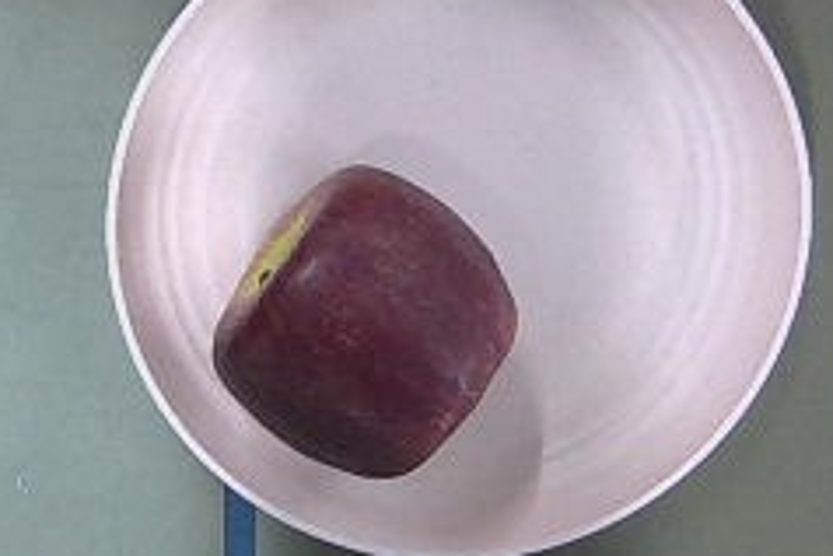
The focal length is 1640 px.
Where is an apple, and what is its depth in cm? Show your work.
Location: (369, 326)
Edge pixels: (282, 439), (452, 213)
Span in pixels = √((452 − 282)² + (439 − 213)²) = 283 px
Actual span ≈ 7.4 cm
Depth = focal length × actual span ÷ span in pixels = 1640 × 7.4 ÷ 283 = 42.9 cm
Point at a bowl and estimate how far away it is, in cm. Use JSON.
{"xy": [498, 40], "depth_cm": 46.8}
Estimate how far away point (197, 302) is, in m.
0.48
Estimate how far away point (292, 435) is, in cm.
42.9
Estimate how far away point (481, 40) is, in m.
0.47
